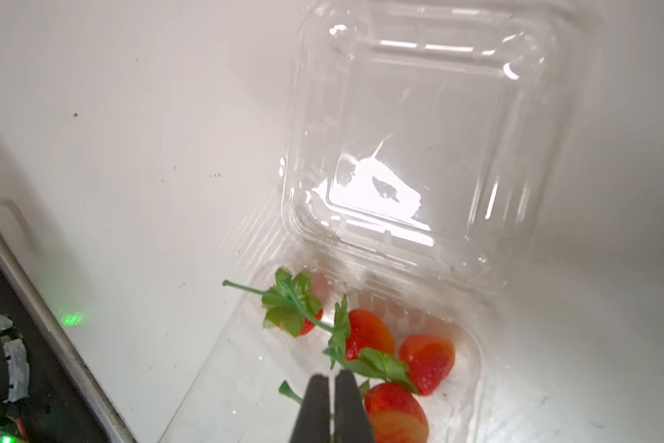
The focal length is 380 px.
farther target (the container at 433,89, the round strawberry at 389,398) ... the container
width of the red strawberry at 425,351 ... 0.021 m
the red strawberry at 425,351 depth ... 0.149 m
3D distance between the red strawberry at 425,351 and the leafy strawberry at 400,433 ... 0.030 m
